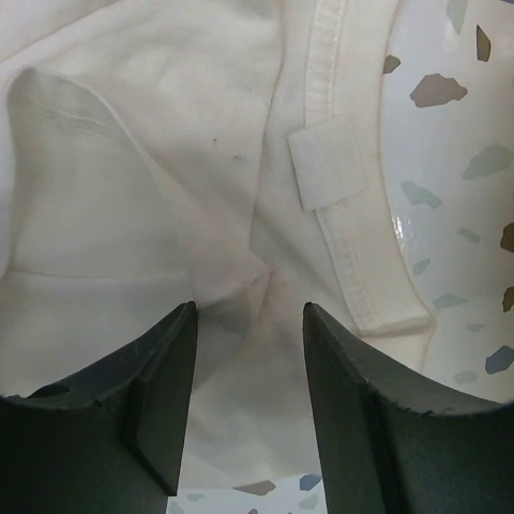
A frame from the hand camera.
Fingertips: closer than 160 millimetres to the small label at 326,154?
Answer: Yes.
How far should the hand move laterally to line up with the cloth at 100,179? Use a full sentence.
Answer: Laterally, the cloth at 100,179 lies away from the gripper tips by 55 millimetres to the left.
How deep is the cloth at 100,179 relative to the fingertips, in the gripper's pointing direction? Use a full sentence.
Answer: Counting only the direction the gripper points, the cloth at 100,179 is ahead of the jaw tips by 40 millimetres.
